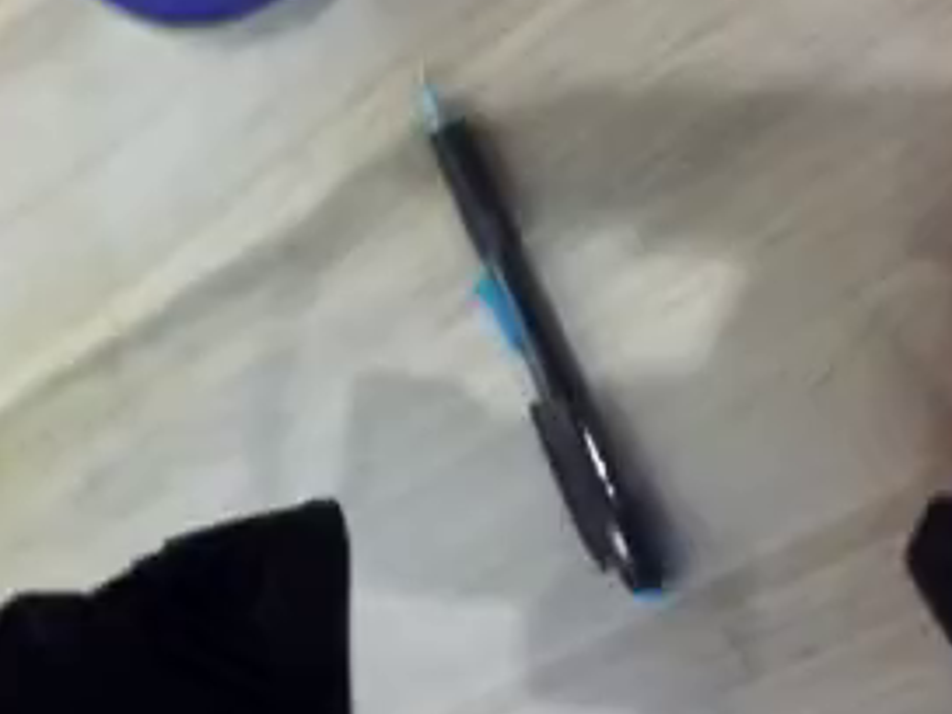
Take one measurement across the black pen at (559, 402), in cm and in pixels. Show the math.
Actual span: about 13.9 cm
Opposite edges: (420, 97), (648, 594)
Span in pixels = sqrt((648 - 420)^2 + (594 - 97)^2) = 547 px
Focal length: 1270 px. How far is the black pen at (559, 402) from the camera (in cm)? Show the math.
Depth = focal length * actual span / span in pixels = 1270 * 13.9 / 547 = 32.3 cm
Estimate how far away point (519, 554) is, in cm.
33.4
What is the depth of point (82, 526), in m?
0.369
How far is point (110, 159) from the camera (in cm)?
35.4
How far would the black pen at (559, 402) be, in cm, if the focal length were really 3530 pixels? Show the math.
Depth = focal length * actual span / span in pixels = 3530 * 13.9 / 547 = 89.7 cm
